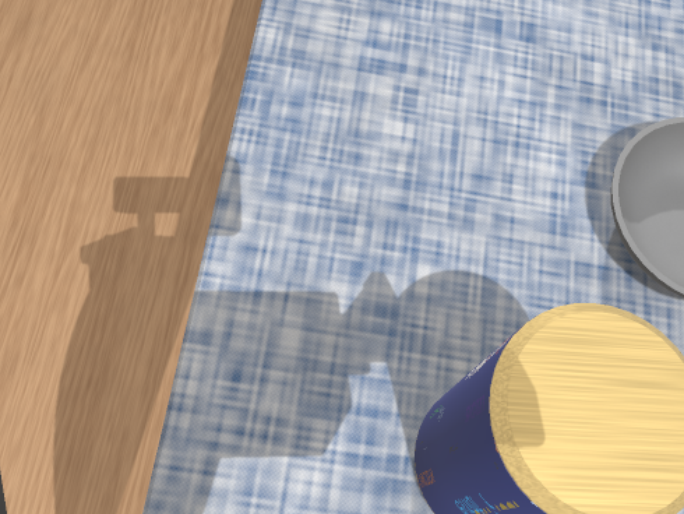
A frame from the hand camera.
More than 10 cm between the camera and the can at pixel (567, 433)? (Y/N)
Y
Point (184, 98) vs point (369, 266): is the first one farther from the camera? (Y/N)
Y
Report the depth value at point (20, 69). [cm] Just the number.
117.1
